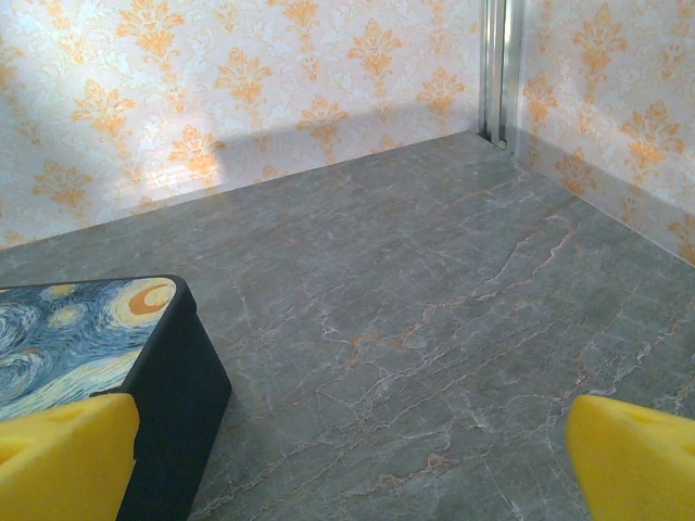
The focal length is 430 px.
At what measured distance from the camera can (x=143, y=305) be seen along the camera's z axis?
183 millimetres

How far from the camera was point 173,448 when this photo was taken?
0.17 m

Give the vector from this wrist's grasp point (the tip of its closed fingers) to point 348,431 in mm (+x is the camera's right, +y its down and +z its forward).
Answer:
(-2, 49, 110)

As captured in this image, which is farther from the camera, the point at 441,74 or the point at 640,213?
the point at 441,74

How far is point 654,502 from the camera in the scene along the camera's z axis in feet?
0.23

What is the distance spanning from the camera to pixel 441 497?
0.566 feet

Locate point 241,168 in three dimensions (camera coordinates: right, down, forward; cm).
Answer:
(-12.5, -10.0, 48.2)

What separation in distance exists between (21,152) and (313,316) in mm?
366

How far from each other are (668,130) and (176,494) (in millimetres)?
398

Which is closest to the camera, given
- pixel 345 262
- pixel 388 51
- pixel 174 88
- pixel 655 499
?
pixel 655 499

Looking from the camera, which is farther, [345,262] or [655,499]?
[345,262]

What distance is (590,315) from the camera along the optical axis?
238 mm

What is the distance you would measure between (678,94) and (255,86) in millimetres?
370

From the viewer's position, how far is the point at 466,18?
460 millimetres

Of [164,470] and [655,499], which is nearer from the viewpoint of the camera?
[655,499]

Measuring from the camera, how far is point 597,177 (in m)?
0.40

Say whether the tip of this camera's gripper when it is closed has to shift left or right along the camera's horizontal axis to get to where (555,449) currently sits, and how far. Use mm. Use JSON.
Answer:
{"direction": "right", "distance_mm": 87}

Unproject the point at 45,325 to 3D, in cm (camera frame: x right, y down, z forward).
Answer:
(-13.2, 2.9, 18.1)

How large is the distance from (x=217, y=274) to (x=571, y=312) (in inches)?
9.68

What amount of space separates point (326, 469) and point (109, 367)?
101mm

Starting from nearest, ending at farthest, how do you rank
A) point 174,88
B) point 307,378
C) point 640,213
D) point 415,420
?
point 415,420 → point 307,378 → point 640,213 → point 174,88

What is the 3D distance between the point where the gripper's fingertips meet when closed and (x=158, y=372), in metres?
0.10

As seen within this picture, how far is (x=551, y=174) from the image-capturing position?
468 mm

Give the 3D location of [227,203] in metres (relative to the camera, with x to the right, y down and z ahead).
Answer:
(-0.125, -0.054, 0.427)

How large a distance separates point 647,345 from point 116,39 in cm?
47.9

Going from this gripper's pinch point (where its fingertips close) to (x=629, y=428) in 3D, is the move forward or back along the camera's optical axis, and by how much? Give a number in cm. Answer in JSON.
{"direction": "back", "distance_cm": 1.9}

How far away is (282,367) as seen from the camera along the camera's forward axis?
0.793ft
